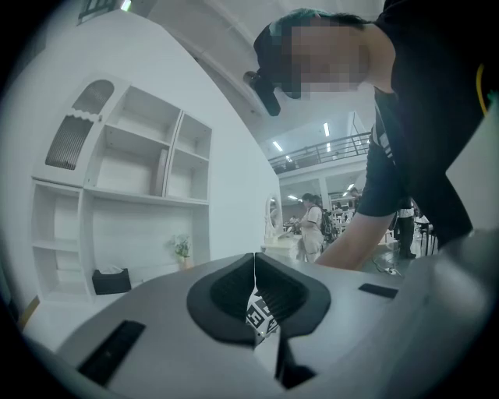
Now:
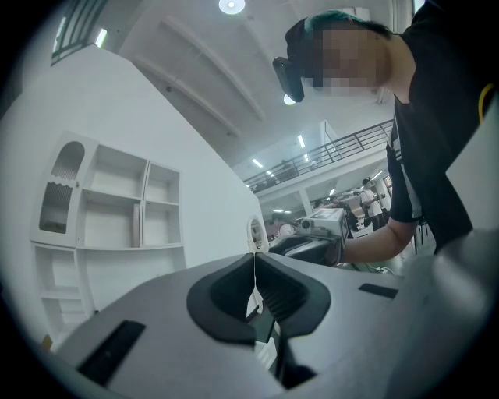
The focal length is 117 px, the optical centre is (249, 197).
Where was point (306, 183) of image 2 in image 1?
[326, 172]
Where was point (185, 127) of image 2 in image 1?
[215, 93]
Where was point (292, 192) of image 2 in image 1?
[312, 179]
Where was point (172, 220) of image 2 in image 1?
[198, 178]
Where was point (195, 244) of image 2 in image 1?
[216, 209]
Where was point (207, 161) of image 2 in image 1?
[234, 130]
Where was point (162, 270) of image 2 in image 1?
[179, 231]
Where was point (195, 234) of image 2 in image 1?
[217, 199]
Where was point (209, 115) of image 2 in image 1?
[234, 91]
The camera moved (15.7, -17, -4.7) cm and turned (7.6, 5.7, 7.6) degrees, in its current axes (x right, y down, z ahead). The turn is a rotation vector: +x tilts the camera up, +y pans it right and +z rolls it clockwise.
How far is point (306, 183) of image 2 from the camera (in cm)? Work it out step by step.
In image 1: (326, 172)
Lens distortion: too large to triangulate
Depth by eye ≈ 390.7 cm
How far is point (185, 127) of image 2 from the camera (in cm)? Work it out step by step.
In image 1: (215, 93)
Lens distortion: too large to triangulate
Depth by eye ≈ 154.4 cm
